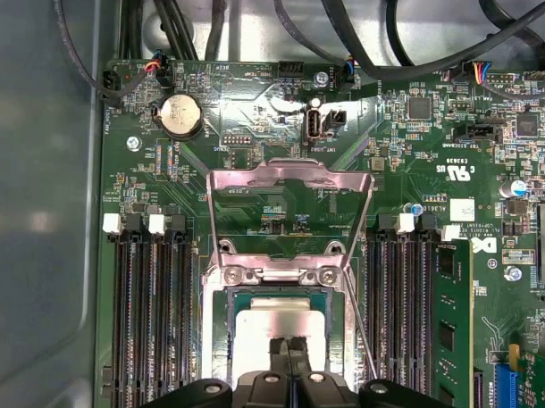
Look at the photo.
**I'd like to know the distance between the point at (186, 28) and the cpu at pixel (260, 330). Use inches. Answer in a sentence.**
The estimated distance from the cpu at pixel (260, 330) to the point at (186, 28) is 6.5 in.

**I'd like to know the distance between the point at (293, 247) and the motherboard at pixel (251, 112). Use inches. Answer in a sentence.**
The estimated distance from the motherboard at pixel (251, 112) to the point at (293, 247) is 2.8 in.

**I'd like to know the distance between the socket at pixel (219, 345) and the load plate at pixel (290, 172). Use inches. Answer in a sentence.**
The estimated distance from the load plate at pixel (290, 172) to the socket at pixel (219, 345) is 4.0 in.

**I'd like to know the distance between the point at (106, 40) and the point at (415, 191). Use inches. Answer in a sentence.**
The estimated distance from the point at (415, 191) to the point at (106, 40) is 7.0 in.

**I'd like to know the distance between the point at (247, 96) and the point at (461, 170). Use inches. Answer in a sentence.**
The estimated distance from the point at (461, 170) to the point at (247, 96) is 4.6 in.

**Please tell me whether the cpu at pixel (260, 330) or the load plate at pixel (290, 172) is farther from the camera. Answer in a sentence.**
Between the cpu at pixel (260, 330) and the load plate at pixel (290, 172), the more distant from the lens is the cpu.

